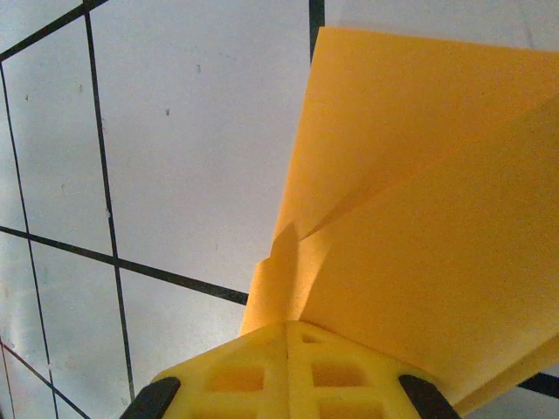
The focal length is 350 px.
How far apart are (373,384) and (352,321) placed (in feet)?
0.06

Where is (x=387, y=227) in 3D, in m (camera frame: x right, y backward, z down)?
(0.022, -0.069, 0.003)

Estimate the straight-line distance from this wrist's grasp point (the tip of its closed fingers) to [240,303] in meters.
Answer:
0.02

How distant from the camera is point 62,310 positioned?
0.627 ft

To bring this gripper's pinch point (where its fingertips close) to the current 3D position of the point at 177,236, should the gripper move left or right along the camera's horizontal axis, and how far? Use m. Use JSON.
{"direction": "left", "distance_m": 0.037}

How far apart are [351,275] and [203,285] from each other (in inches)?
2.22

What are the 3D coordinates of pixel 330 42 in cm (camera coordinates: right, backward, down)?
(1.1, -7.3, -3.6)

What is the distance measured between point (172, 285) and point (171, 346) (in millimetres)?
26

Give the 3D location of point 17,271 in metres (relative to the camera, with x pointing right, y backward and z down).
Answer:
(-0.173, -0.226, 0.038)

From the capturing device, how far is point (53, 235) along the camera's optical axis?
18.1 centimetres

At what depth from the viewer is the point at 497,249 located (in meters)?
0.06

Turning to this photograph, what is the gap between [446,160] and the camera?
0.06 metres

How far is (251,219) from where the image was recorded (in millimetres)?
96

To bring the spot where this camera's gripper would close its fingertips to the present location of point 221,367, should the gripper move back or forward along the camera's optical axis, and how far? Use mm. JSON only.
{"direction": "back", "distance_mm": 23}

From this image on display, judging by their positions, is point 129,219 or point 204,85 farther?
point 129,219

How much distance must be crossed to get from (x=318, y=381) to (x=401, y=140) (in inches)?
2.01

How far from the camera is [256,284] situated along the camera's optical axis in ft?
0.31

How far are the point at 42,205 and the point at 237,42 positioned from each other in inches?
6.14

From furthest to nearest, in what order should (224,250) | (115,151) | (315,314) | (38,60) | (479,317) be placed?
(38,60)
(115,151)
(224,250)
(315,314)
(479,317)

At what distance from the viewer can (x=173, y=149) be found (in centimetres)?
11.2

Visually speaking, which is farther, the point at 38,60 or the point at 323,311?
the point at 38,60

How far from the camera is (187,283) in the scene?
4.66 inches

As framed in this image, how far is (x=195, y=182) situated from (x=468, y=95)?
7.7cm

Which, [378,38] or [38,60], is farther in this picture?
[38,60]

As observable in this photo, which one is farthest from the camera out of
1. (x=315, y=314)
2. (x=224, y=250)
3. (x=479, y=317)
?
(x=224, y=250)

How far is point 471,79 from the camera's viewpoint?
5.7 cm

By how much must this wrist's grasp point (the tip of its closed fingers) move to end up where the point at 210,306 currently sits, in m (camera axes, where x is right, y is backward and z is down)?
(-0.024, -0.020, -0.004)
